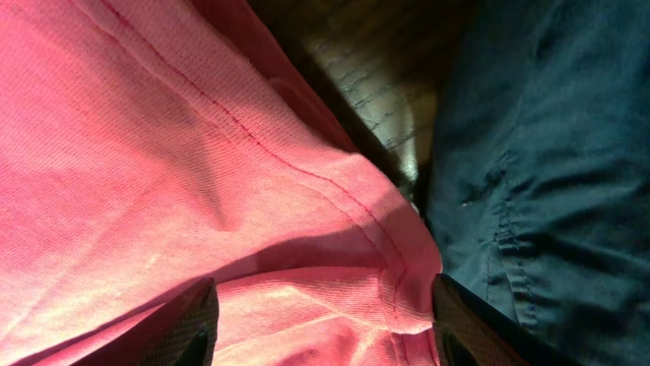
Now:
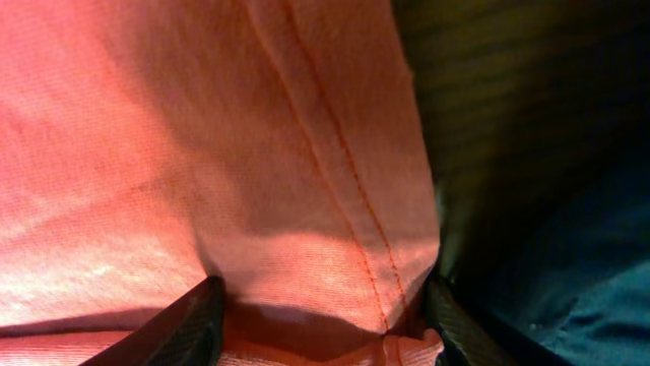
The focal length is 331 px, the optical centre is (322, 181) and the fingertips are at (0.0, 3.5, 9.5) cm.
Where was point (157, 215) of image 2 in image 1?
[165, 207]
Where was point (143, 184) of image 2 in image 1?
[147, 190]
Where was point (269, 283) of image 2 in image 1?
[259, 235]
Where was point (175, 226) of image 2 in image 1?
[179, 210]
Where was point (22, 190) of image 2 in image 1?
[81, 219]
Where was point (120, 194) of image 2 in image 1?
[136, 201]
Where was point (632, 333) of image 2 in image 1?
[560, 184]
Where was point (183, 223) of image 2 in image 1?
[183, 206]
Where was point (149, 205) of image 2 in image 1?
[157, 202]
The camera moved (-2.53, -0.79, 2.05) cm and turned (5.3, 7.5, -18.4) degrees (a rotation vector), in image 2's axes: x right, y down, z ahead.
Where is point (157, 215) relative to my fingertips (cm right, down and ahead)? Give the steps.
Match in image 1: (165, 207)
Lens distortion: small
With the camera's turn undone = (165, 207) rotated by (-5.3, -7.5, 18.4) degrees = (103, 178)
Shift in x = 103 - 157 = -54 px
Pixels from centre = 103 - 322 = -219 px
Depth = (focal length * move right - pixels from centre * move ahead) / shift = (331 * (-2.53) - (-219) * 2.05) / (-54) = (-837.43 - (-448.95)) / (-54) = -388.48 / (-54) = 7.2 cm
Right of the camera = (x - centre x) * depth / focal length = (157 - 322) * 7.2 / 331 = -3.6 cm
Down from the camera = (y - centre y) * depth / focal length = (215 - 181) * 7.2 / 331 = 0.7 cm
Offset = (right, down, depth) - fingertips = (-3.6, 0.7, 7.2) - (0.0, 3.5, 9.5) = (-3.6, -2.8, -2.3) cm
Between the fingers? no
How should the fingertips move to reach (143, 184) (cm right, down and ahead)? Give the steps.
Match in image 1: (147, 190)
Lens distortion: small
With the camera's turn undone = (147, 190) rotated by (-5.3, -7.5, 18.4) degrees = (90, 155)
Shift in x = 90 - 143 = -53 px
Pixels from centre = 90 - 322 = -232 px
Depth = (focal length * move right - pixels from centre * move ahead) / shift = (331 * (-2.53) - (-232) * 2.05) / (-53) = (-837.43 - (-475.6)) / (-53) = -361.83 / (-53) = 6.8 cm
Right of the camera = (x - centre x) * depth / focal length = (143 - 322) * 6.8 / 331 = -3.7 cm
Down from the camera = (y - centre y) * depth / focal length = (184 - 181) * 6.8 / 331 = 0.1 cm
Offset = (right, down, depth) - fingertips = (-3.7, 0.1, 6.8) - (0.0, 3.5, 9.5) = (-3.7, -3.4, -2.7) cm
Between the fingers? no
